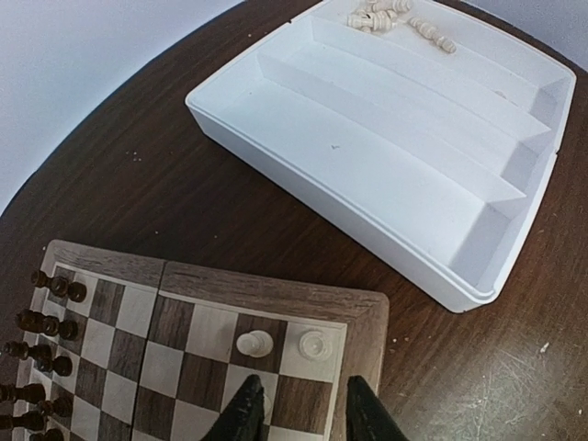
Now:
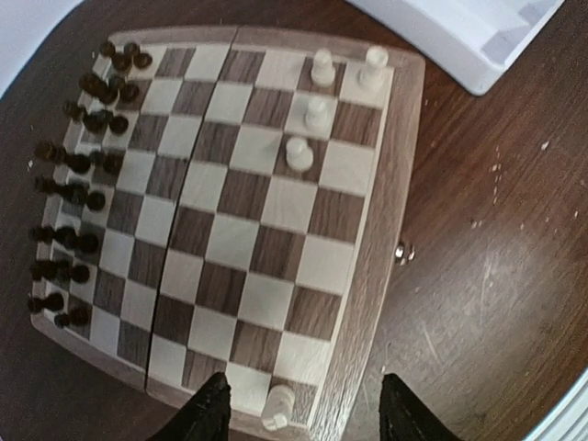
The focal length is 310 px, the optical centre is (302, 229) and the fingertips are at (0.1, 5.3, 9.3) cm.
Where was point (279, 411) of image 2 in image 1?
out of view
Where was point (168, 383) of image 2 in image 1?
out of view
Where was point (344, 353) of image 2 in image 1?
out of view
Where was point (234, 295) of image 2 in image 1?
out of view
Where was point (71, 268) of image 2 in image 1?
out of view
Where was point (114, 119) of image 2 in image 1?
[57, 360]
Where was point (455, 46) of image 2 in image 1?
[427, 272]
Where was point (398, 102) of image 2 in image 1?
[353, 369]
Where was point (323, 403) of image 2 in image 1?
out of view
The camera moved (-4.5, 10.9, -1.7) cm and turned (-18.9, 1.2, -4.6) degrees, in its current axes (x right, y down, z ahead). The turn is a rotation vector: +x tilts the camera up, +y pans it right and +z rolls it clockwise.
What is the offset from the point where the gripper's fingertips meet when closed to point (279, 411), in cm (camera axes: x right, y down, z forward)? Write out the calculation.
Match in image 1: out of view, so can't triangulate
Estimated depth: about 15.2 cm
Right of the camera: about -1.3 cm
Down from the camera: about 10.2 cm
From the fingertips = (right, down, depth) - fingertips = (-1.3, 10.2, 15.2) - (0.1, 5.3, 9.3) = (-1.4, 4.9, 5.9) cm
Between the fingers? no
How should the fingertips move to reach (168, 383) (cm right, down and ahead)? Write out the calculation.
Match in image 1: out of view, so can't triangulate
Estimated depth: about 18.6 cm
Right of the camera: about -9.5 cm
Down from the camera: about 10.8 cm
From the fingertips = (right, down, depth) - fingertips = (-9.5, 10.8, 18.6) - (0.1, 5.3, 9.3) = (-9.6, 5.5, 9.3) cm
Between the fingers? no
